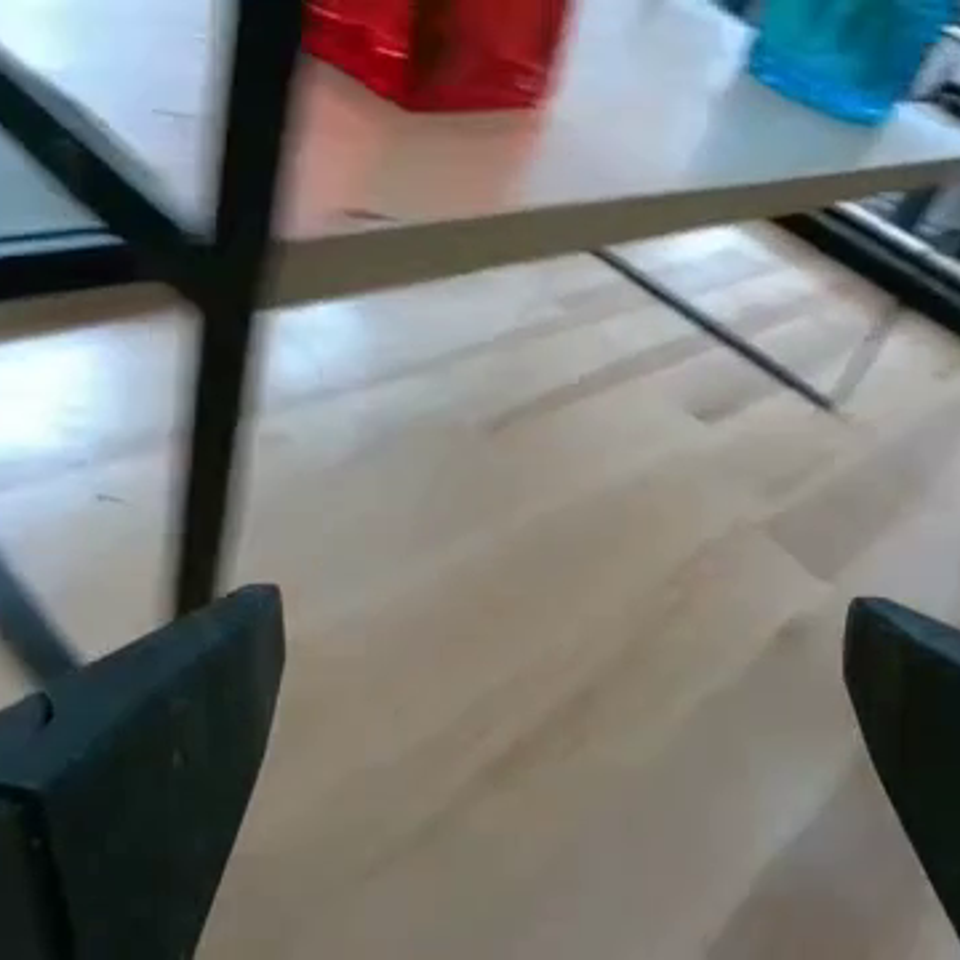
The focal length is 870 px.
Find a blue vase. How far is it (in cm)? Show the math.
Location: (841, 49)
Endpoints: (750, 61), (921, 61)
Span in pixels = 921 − 750 = 171 px
Actual span ≈ 6.3 cm
Distance from the camera = focal length × actual span / span in pixels = 870 × 6.3 / 171 = 32.1 cm
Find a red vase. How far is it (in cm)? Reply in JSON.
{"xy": [449, 54], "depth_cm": 17.1}
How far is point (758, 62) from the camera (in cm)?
33.2
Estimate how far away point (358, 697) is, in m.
0.25
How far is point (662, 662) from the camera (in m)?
0.29
